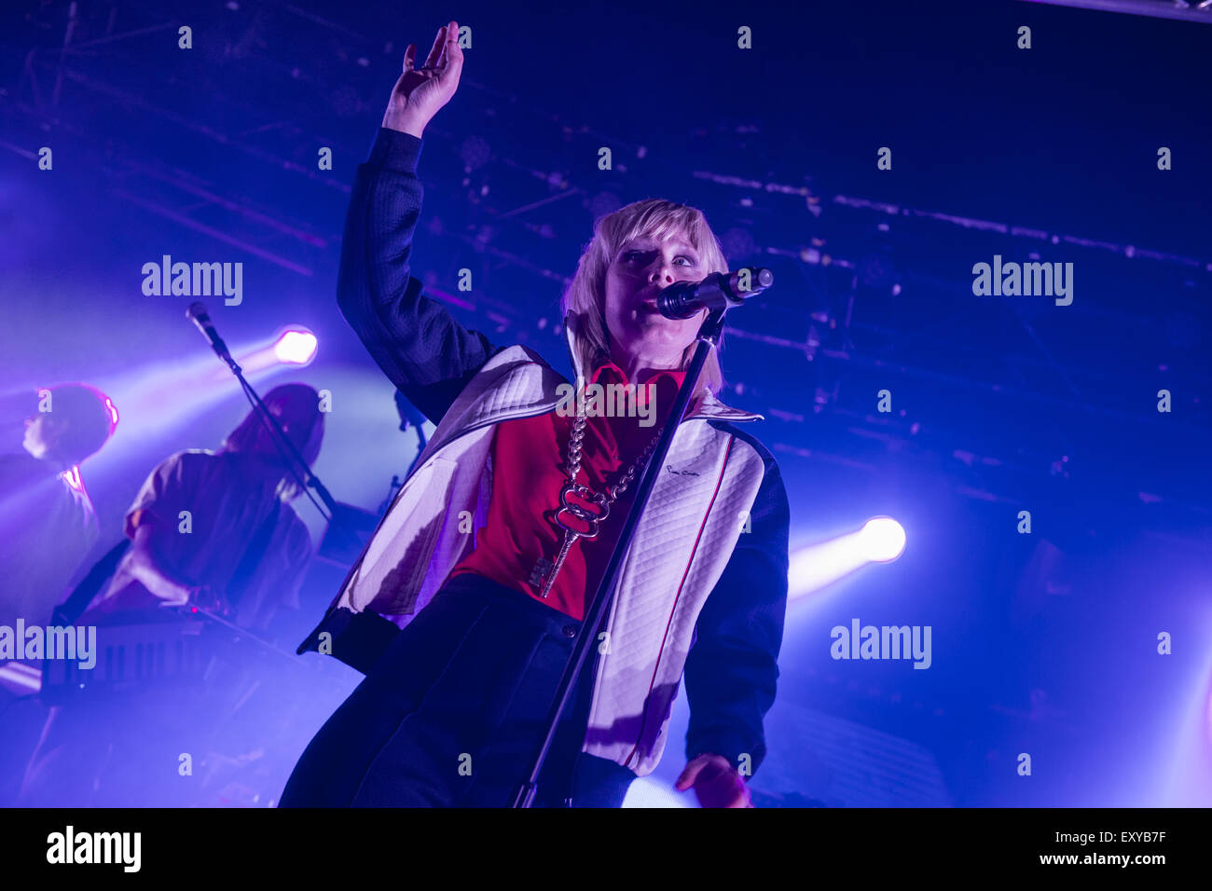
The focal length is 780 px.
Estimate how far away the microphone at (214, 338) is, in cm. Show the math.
Edges: (190, 304), (235, 365)
True span across the view ~ 43.0 cm
Span in pixels = sqrt((235 - 190)**2 + (365 - 304)**2) = 76 px
Distance = focal length * true span / span in pixels = 780 * 43.0 / 76 = 441.3 cm
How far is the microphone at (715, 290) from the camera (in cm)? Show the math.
Edges: (656, 304), (773, 281)
True span across the view ~ 23.1 cm
Span in pixels = sqrt((773 - 656)**2 + (304 - 281)**2) = 119 px
Distance = focal length * true span / span in pixels = 780 * 23.1 / 119 = 151.4 cm
